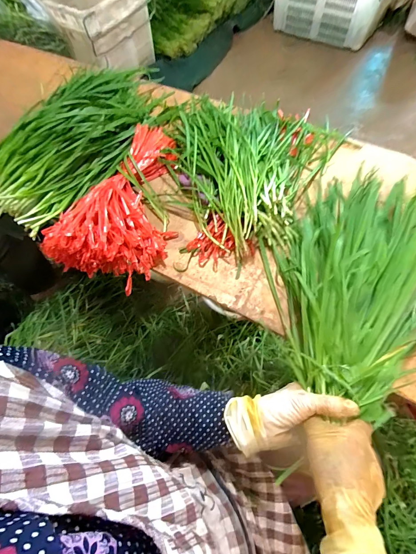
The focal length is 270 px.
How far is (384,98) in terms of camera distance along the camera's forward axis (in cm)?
160.4

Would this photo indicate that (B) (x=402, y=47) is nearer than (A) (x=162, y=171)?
No

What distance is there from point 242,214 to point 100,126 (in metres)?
0.374

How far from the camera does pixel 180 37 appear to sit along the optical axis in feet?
5.850

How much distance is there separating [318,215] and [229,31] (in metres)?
2.109

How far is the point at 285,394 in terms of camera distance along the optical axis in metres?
0.349

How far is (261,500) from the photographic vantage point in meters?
0.439

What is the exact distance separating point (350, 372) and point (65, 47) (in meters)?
1.779

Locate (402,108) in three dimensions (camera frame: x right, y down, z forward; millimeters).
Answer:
(1064, -928, 1538)

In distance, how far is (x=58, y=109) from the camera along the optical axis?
57.5 cm

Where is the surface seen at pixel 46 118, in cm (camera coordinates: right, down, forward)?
(-34.5, -33.9, 57.0)

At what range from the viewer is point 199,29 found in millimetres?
1852

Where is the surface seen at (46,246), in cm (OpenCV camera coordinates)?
(-27.6, -5.2, 45.7)

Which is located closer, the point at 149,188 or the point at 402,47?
the point at 149,188

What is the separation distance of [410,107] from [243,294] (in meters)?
1.771

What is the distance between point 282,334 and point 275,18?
240.5cm

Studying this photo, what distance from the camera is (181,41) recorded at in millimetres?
1797

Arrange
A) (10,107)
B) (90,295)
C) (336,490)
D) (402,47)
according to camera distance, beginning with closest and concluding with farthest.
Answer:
(336,490)
(10,107)
(90,295)
(402,47)

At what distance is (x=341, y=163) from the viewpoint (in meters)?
0.576

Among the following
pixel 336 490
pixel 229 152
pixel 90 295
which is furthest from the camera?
pixel 90 295

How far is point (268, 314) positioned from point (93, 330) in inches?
26.12

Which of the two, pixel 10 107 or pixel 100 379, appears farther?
pixel 10 107

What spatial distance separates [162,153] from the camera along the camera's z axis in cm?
56.5
